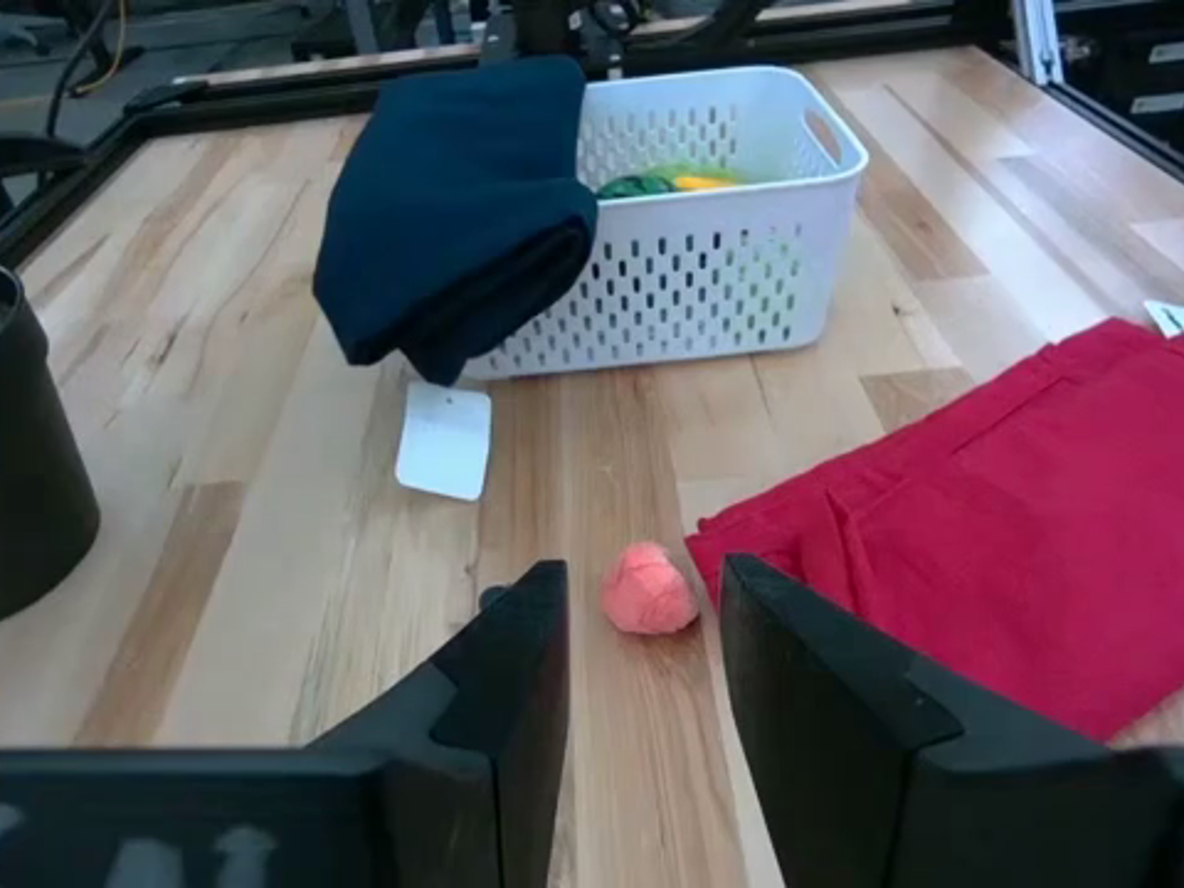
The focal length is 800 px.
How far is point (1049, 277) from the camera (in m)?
0.40
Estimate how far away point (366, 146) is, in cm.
35.7
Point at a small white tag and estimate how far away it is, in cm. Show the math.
Location: (445, 445)
Edges: (403, 434), (488, 448)
Span in the image = sqrt((488 - 403)**2 + (448 - 434)**2) = 86 px
True span ~ 3.5 cm
Depth = focal length * true span / span in the image = 800 * 3.5 / 86 = 32.6 cm
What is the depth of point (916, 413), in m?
0.33
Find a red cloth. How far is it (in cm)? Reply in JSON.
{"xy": [1076, 531], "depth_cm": 26.4}
